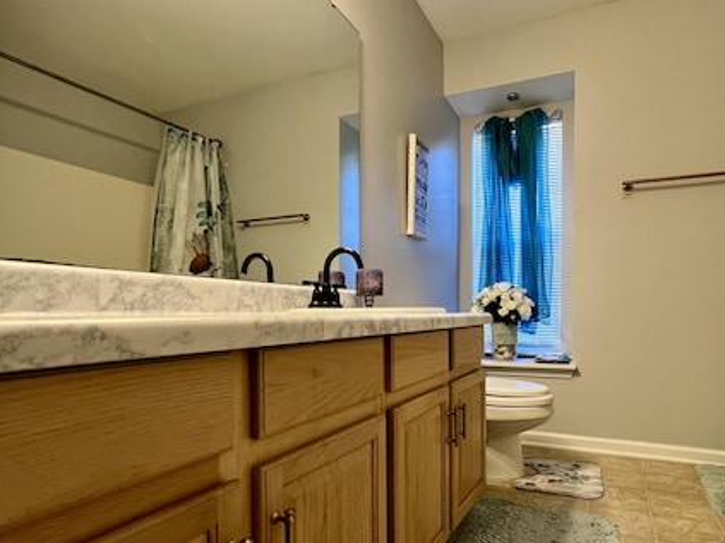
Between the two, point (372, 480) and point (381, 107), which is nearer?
point (372, 480)

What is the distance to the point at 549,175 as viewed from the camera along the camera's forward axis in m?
2.71

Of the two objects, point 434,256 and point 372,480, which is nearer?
point 372,480

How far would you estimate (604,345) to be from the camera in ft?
7.10

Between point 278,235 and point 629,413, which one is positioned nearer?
point 278,235

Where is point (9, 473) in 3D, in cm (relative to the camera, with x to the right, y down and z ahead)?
(-27, 16, 38)

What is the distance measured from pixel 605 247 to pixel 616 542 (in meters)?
1.47

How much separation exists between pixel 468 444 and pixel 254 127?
1197 millimetres

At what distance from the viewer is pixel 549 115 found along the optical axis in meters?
2.73

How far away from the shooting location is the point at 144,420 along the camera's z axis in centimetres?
48

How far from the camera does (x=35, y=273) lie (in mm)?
920

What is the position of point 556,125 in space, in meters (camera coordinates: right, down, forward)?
(1.21, -0.89, 2.72)

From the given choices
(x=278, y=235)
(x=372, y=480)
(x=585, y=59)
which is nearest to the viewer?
(x=372, y=480)

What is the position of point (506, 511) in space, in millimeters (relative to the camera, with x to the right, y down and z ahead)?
(533, 891, 1500)

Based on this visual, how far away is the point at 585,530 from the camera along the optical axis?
133 cm

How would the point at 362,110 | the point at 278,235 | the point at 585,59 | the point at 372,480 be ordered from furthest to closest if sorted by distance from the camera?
the point at 585,59 > the point at 362,110 > the point at 278,235 > the point at 372,480

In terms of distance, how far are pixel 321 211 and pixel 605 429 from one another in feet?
5.95

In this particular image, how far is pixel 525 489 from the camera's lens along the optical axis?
1.70m

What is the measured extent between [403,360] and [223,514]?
512 mm

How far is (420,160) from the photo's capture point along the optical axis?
2.32 meters

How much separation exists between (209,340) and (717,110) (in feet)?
8.32

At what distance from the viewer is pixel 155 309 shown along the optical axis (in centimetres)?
109

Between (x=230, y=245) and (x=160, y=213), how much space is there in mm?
236
